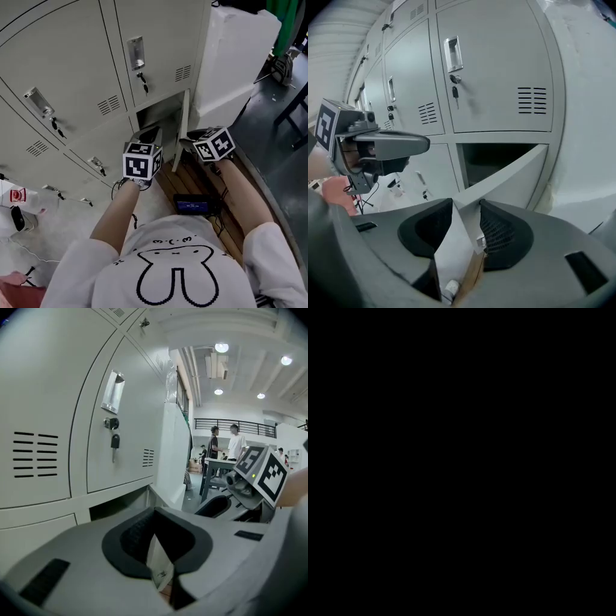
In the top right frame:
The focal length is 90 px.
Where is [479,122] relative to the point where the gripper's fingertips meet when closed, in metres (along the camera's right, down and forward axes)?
(0.044, -0.134, 0.116)

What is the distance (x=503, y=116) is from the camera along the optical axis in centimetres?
19.3

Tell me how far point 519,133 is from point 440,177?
34.5 centimetres

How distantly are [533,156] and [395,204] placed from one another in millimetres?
1762

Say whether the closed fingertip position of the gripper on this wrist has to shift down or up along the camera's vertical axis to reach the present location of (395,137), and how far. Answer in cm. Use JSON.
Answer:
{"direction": "up", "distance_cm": 7.4}

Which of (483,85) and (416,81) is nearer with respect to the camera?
(483,85)

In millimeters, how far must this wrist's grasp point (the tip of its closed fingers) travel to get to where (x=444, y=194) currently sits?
381

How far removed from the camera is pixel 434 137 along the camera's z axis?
299 millimetres

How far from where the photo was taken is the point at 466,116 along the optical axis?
0.750 feet

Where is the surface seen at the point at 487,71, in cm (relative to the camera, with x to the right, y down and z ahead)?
(5.5, -18.6, 15.9)

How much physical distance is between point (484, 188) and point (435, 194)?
45.4cm

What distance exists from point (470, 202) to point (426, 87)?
30.9 centimetres

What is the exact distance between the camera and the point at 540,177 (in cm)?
21.3

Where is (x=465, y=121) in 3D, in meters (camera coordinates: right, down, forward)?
(0.010, -0.088, 0.235)

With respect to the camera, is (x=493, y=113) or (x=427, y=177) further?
(x=427, y=177)

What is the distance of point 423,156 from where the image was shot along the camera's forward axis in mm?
367

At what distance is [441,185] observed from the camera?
16.30 inches

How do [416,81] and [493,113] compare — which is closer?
[493,113]

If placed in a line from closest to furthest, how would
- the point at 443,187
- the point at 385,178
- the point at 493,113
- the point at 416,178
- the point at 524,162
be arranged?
the point at 524,162 → the point at 493,113 → the point at 443,187 → the point at 416,178 → the point at 385,178

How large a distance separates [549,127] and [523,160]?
12.7 centimetres

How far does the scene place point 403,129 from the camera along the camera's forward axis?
0.34 m

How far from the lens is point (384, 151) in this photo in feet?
0.33

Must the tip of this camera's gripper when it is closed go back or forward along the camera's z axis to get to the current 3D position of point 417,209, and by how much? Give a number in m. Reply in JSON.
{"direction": "back", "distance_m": 0.038}

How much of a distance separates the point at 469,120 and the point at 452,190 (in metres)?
0.31

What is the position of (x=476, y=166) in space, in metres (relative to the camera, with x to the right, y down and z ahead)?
(0.084, 0.071, 0.510)

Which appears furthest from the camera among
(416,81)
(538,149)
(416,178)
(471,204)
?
(416,178)

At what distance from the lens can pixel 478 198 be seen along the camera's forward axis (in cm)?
10.1
